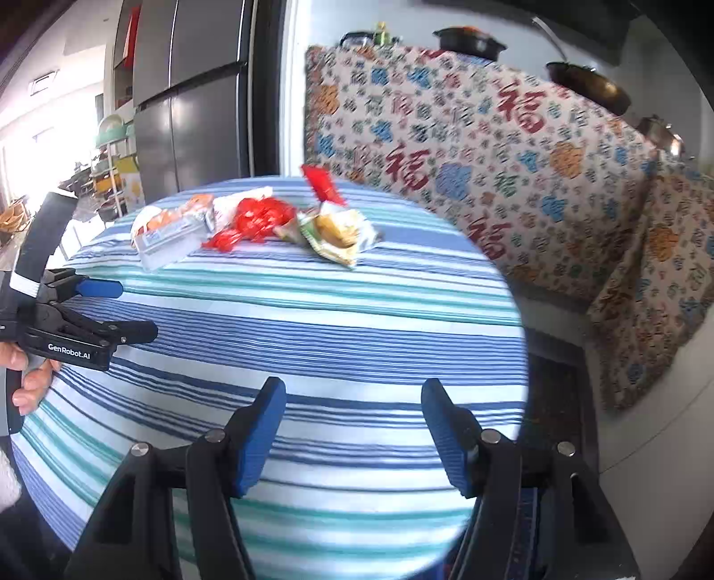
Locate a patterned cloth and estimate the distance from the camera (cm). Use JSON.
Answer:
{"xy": [491, 155], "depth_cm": 51.2}

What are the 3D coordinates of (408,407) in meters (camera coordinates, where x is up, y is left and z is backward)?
(-0.065, -0.037, -0.169)

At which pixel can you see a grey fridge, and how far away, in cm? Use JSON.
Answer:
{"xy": [192, 98], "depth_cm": 63.2}

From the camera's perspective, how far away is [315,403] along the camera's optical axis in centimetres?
16.7

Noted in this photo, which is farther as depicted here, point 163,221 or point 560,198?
point 560,198

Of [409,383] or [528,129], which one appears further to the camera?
[528,129]

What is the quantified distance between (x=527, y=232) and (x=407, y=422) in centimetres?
64.9

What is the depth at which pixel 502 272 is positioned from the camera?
2.218ft

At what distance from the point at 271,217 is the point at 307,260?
0.249ft

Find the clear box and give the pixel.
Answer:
(169, 241)

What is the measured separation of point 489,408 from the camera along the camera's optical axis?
16.9 centimetres

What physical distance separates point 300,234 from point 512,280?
2.090 feet

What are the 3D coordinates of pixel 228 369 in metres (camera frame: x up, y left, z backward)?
(-0.044, 0.087, -0.178)

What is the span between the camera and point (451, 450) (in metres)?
0.07

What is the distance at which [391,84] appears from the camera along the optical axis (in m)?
0.49

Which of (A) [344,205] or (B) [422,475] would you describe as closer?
(B) [422,475]

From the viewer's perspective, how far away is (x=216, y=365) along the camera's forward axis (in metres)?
0.18

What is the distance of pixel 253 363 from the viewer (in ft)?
0.61

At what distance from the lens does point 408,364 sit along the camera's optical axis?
197 millimetres

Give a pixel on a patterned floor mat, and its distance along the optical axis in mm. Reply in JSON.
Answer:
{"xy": [558, 392], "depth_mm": 687}

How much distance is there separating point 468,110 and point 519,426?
2.078ft
